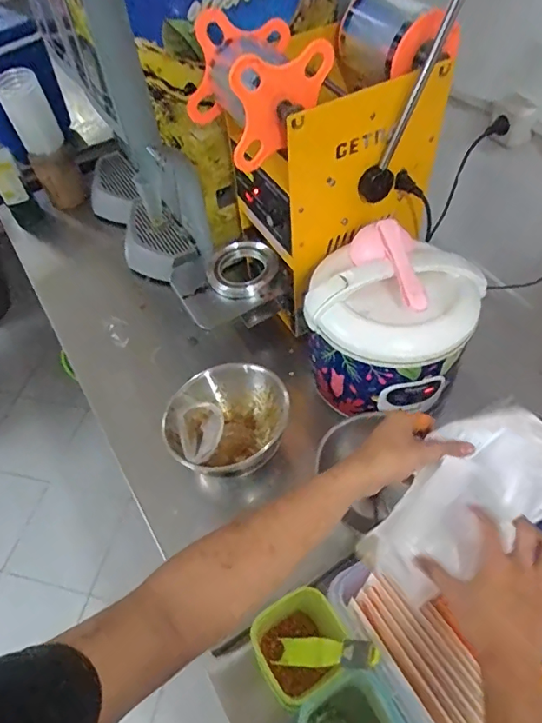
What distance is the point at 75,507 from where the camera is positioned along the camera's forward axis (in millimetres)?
1702

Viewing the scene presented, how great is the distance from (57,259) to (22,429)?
0.771 m

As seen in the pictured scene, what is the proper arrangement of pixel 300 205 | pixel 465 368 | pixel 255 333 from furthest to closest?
pixel 465 368 > pixel 255 333 > pixel 300 205

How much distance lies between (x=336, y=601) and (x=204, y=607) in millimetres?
214

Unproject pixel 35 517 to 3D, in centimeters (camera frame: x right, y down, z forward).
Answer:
(-80.3, 53.1, 168.0)

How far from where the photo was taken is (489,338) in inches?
46.71

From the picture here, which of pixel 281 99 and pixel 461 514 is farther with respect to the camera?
pixel 281 99

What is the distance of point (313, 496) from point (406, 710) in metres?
0.258

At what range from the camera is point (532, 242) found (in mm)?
1087

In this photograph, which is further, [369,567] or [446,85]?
[446,85]

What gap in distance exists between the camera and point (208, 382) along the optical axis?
814mm

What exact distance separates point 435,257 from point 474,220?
1.444 ft

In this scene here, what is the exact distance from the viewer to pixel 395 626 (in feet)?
1.831

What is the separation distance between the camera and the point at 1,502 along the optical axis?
5.550ft

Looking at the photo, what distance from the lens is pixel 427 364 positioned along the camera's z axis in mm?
693

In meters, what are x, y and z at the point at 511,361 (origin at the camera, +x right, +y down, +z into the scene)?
(0.555, 0.001, 1.140)

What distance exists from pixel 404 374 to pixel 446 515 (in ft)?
0.716

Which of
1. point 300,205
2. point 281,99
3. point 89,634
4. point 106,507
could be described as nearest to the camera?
point 89,634

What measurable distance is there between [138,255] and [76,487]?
1001mm

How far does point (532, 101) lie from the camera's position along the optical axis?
0.948m

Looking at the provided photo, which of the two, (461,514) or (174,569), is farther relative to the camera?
(461,514)

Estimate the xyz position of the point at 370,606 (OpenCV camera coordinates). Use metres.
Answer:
(0.117, 0.288, 0.581)

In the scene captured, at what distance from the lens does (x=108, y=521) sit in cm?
171.5
